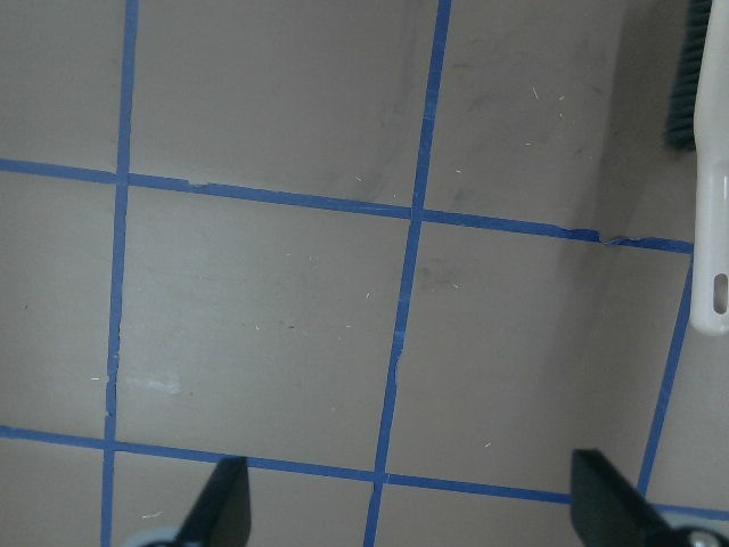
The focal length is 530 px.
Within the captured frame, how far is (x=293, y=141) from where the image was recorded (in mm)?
427

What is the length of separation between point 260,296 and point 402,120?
0.616 ft

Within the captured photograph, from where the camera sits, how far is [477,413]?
466mm

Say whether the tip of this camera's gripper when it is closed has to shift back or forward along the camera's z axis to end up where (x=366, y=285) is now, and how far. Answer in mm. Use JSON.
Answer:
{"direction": "forward", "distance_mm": 287}

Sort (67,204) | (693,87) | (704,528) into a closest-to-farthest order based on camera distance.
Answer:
(693,87)
(67,204)
(704,528)

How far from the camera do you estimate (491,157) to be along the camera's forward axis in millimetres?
428

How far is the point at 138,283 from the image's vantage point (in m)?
0.45

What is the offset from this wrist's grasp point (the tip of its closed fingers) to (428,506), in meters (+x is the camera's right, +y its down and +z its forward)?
(0.045, 0.154, 0.323)

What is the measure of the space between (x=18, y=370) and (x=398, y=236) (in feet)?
1.16

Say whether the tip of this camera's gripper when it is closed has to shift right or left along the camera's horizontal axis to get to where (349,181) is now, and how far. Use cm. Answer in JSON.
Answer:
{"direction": "left", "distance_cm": 2.6}

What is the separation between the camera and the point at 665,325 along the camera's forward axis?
450mm

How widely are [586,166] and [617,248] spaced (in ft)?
0.24

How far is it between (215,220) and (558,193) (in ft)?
0.93

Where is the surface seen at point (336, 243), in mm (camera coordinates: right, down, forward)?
(-25, -27, 441)

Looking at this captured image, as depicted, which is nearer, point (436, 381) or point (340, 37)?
point (340, 37)

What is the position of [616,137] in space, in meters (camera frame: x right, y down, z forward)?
(0.201, -0.111, 0.423)

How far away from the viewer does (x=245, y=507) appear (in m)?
0.14

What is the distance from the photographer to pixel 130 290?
45.0cm

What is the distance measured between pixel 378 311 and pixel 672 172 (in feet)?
0.87

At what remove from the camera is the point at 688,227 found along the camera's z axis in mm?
435

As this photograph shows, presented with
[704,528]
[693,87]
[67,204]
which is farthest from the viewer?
[704,528]

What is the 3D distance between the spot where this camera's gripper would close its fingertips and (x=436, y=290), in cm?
29.4

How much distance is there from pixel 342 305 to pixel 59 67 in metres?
0.30

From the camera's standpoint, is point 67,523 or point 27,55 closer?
point 27,55

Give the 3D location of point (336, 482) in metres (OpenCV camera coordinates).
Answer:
(-0.027, 0.188, 0.480)

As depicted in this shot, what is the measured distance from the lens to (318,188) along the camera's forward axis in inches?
17.07
